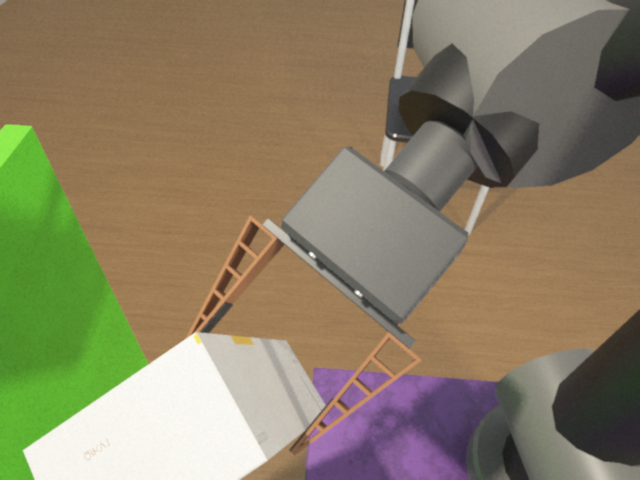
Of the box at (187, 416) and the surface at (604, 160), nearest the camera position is the box at (187, 416).
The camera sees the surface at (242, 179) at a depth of 221.4 centimetres.
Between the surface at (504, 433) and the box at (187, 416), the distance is 43.9 centimetres.
